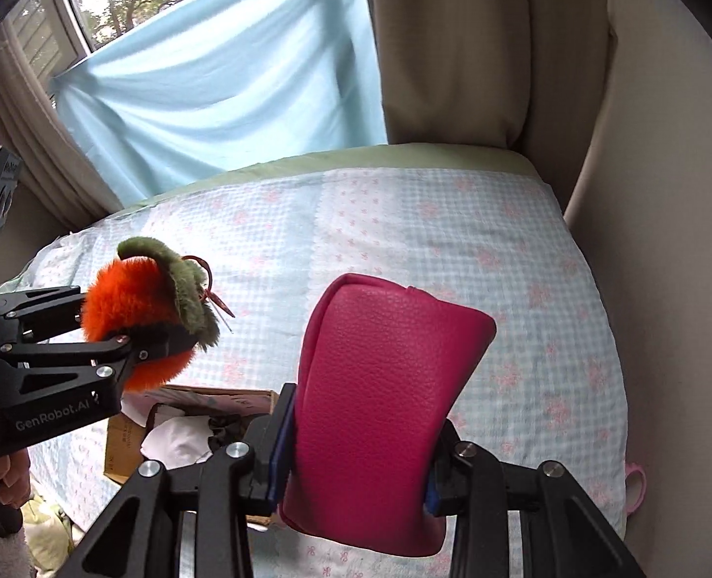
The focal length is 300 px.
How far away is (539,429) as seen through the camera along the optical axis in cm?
34.2

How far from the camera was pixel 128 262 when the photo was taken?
4.81 inches

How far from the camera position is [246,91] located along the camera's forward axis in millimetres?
794

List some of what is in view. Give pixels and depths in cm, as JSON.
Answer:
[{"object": "pink pouch", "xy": [378, 423], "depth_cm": 7.8}]

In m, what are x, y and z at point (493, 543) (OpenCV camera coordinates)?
(0.028, 0.049, 0.039)

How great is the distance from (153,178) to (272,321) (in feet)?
3.616

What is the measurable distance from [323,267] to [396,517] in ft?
1.653

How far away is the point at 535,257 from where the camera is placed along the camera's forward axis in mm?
494

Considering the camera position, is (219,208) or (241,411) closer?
(241,411)

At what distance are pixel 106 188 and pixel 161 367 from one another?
1345 mm

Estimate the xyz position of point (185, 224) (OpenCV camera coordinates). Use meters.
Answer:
(-0.465, -0.186, 0.722)

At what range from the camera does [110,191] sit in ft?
3.095

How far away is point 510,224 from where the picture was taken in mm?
543

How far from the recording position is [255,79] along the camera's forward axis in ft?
2.494

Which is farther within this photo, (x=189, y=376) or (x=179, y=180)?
(x=179, y=180)

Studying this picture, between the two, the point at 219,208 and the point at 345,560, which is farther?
the point at 219,208

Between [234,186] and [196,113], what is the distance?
426 mm

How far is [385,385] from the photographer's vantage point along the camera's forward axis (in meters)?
0.080
